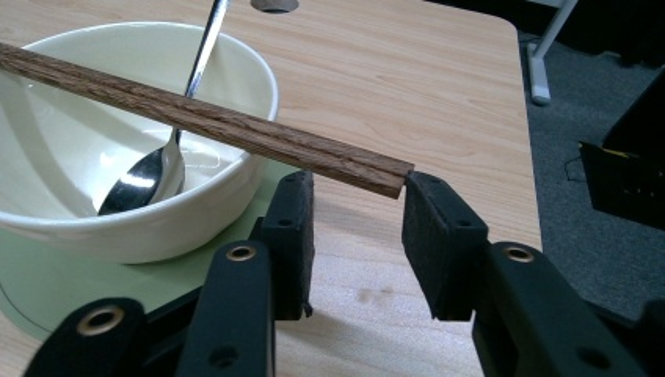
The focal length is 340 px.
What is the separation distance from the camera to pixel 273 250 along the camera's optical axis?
0.247 ft

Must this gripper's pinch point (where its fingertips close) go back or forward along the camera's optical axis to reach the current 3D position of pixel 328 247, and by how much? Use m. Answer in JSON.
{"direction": "forward", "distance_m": 0.066}

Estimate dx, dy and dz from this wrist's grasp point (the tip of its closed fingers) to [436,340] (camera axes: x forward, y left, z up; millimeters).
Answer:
(41, -39, -62)

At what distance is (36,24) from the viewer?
290 millimetres

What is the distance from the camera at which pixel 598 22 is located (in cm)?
165.7

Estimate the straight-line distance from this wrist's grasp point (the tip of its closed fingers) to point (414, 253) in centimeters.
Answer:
2.5

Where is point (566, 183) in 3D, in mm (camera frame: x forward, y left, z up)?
(1126, -782, 17)

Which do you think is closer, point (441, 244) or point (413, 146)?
point (441, 244)

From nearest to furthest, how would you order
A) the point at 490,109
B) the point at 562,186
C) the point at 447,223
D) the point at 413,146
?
the point at 447,223, the point at 413,146, the point at 490,109, the point at 562,186

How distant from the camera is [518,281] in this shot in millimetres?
62

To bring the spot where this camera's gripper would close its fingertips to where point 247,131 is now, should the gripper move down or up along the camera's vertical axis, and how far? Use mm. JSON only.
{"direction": "up", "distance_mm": 26}

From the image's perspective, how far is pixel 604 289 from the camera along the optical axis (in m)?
0.90

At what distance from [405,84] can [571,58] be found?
1.87 metres

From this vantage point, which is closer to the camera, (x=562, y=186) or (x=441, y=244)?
(x=441, y=244)

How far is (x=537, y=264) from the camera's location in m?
0.07

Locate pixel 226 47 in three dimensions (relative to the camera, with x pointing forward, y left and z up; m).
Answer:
(0.169, 0.052, 0.070)

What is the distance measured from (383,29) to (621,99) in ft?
5.51

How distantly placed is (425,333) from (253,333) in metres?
0.12

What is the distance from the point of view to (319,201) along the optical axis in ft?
0.64

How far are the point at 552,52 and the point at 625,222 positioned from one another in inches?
40.67

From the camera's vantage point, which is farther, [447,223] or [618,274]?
[618,274]

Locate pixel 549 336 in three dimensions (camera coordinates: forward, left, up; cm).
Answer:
(5.0, -3.2, -2.2)

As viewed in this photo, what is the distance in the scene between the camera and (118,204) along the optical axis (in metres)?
0.15

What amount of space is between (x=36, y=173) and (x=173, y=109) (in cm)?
8.2

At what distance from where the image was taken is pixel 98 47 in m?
0.17

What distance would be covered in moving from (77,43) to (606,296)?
3.830ft

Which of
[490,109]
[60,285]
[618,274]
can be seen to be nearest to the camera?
[60,285]
